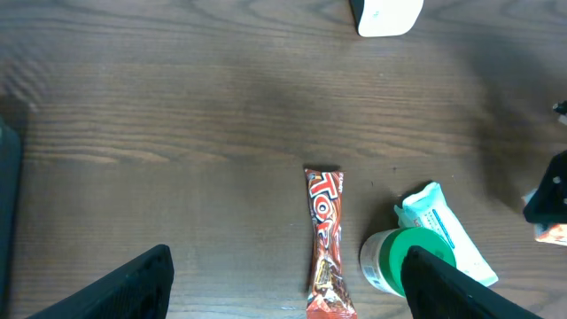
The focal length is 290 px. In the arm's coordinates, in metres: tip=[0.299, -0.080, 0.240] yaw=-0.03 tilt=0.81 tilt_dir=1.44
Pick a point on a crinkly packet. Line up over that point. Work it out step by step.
Crinkly packet: at (330, 304)
Spot straight below the gripper: (260, 262)
Error right in the picture ≈ 0.071 m
Error up in the picture ≈ -0.040 m
Picture right, in the arm's axes = (cos(yaw), sin(yaw)) = (cos(-0.03), sin(-0.03)) = (1.000, -0.030)
Picture up, in the arm's axes = (-sin(yaw), cos(yaw)) = (0.030, 1.000)
Move = error right · picture right + error up · picture up = 0.071 · (1.000, -0.030) + (-0.040) · (0.030, 1.000) = (0.070, -0.042) m
Goal = tip + move = (0.299, -0.080) + (0.070, -0.042) = (0.369, -0.122) m
Length of the move = √(0.070² + (-0.042)²) = 0.082 m
Lined up before the move (within 0.02 m)? 0.082 ≥ 0.02, so no
